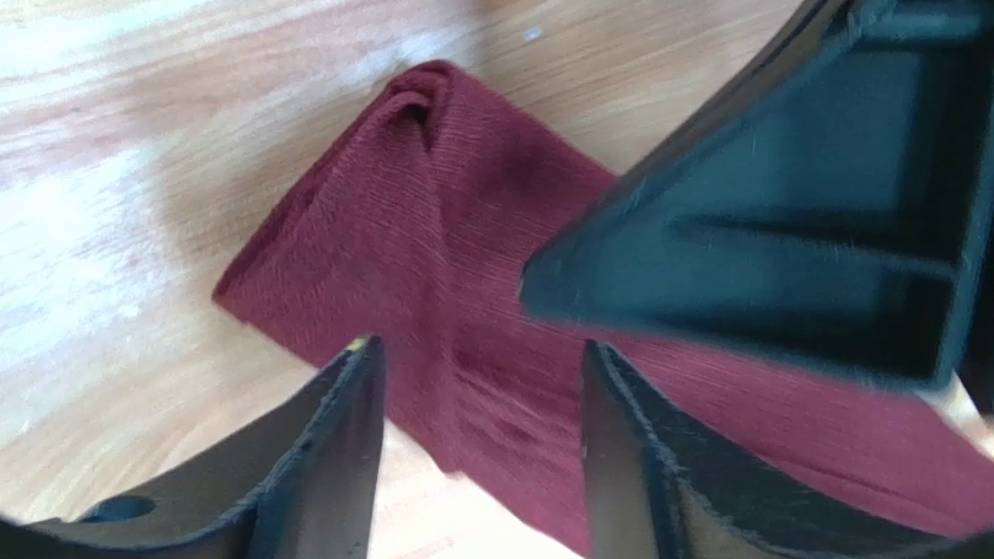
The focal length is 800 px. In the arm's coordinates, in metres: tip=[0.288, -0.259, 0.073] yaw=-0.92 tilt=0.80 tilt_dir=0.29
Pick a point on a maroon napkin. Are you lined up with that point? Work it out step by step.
Maroon napkin: pixel (385, 254)
Where the gripper would land if lowered vertically: (411, 308)
Error right in the image ~ -0.006 m
Error up in the image ~ 0.013 m
Image right, in the arm's axes = (cos(yaw), sin(yaw)) = (cos(-0.92), sin(-0.92)) = (0.606, -0.796)
Image up, in the arm's axes = (-sin(yaw), cos(yaw)) = (0.796, 0.606)
Move = error right * image right + error up * image up = -0.006 * (0.606, -0.796) + 0.013 * (0.796, 0.606) = (0.007, 0.013) m
Goal = tip + move = (0.288, -0.259) + (0.007, 0.013) = (0.295, -0.246) m
Length of the move = sqrt(0.007**2 + 0.013**2) = 0.015 m
Lined up (within 0.02 m)? 0.015 < 0.02, so yes
